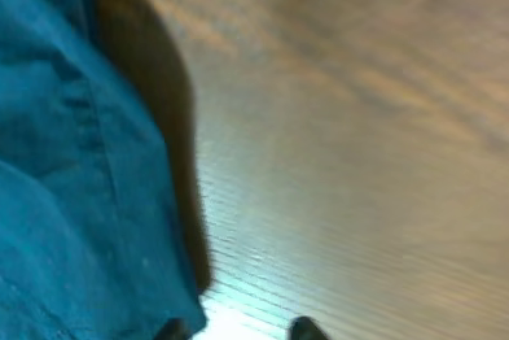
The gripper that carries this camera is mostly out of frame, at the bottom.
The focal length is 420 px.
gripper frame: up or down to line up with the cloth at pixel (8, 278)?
down
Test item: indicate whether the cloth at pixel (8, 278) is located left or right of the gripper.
left
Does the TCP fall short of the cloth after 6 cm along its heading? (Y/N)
Y
